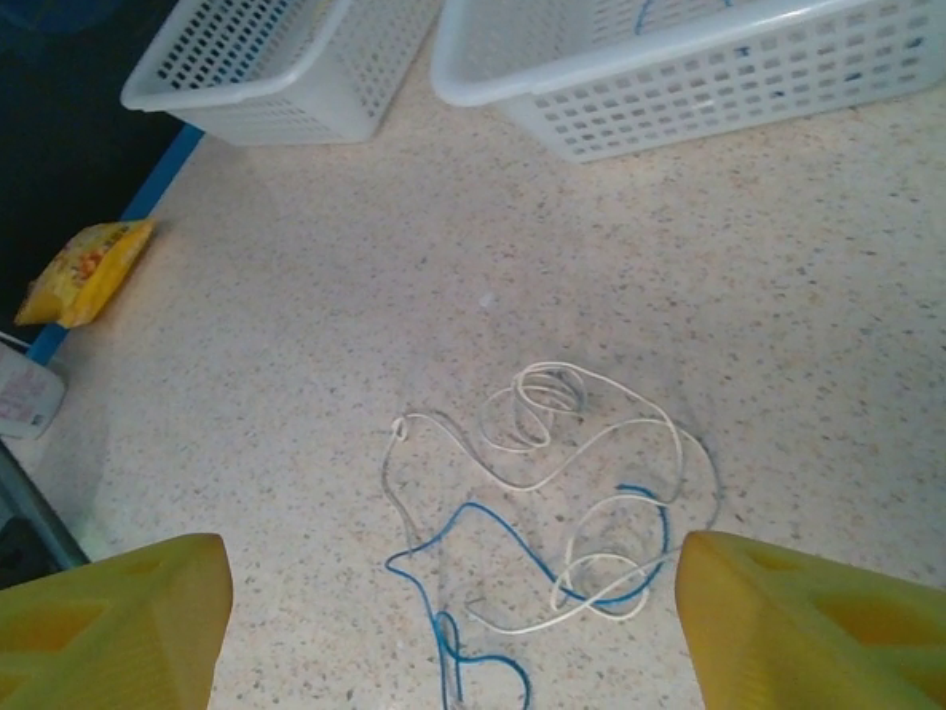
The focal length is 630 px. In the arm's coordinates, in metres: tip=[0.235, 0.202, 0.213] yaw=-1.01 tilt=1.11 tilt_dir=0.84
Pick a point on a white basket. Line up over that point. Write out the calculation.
White basket: pixel (611, 48)
Spot straight below the gripper: (700, 667)
Offset right in the image ≈ 0.031 m (measured in the arm's xy plane; from this camera angle, the point appears left of the landing spot)
Offset up in the image ≈ 0.225 m
Image right, in the arm's axes = (cos(yaw), sin(yaw)) = (cos(-1.01), sin(-1.01)) = (0.532, -0.847)
Image up, in the arm's axes = (-sin(yaw), cos(yaw)) = (0.847, 0.532)
Move = offset right × image right + offset up × image up = 0.031 × (0.532, -0.847) + 0.225 × (0.847, 0.532) = (0.207, 0.093) m
Target = tip + move = (0.235, 0.202) + (0.207, 0.093) = (0.442, 0.295) m
Length of the move = √(0.207² + 0.093²) = 0.227 m
Lined up already (within 0.02 m)? 0.227 ≥ 0.02, so no
